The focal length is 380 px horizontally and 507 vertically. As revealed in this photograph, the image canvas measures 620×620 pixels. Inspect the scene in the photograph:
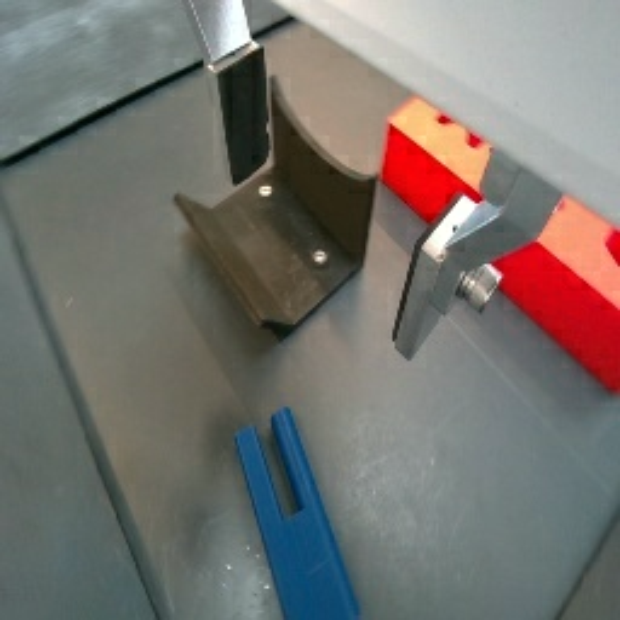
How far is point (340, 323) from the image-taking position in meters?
0.30

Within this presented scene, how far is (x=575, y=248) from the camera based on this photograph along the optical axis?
0.865 ft

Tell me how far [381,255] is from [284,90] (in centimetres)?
20.4

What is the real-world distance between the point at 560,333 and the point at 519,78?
277 millimetres

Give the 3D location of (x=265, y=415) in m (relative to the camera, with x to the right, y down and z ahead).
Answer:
(-0.026, 0.055, 0.264)

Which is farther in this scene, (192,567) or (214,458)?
(214,458)

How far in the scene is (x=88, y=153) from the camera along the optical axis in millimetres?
381

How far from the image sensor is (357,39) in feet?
0.26

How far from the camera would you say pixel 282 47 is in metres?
0.47

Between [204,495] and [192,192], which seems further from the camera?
[192,192]

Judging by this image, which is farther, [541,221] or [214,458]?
[214,458]

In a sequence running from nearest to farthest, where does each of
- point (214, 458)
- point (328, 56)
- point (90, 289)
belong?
point (214, 458) → point (90, 289) → point (328, 56)

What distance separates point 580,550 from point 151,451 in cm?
27.3

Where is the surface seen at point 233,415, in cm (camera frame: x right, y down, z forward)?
(-4.8, 5.5, 26.4)

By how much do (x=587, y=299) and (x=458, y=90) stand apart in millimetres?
251

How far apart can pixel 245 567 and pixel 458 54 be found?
22.5 cm

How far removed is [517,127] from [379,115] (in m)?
0.38

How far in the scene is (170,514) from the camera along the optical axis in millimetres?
236

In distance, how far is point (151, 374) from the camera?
0.910ft

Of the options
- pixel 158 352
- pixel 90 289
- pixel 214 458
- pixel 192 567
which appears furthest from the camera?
pixel 90 289

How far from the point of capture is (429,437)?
0.843 ft

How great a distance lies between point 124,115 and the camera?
0.41m

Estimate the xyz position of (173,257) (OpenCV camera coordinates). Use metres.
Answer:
(-0.111, -0.034, 0.324)
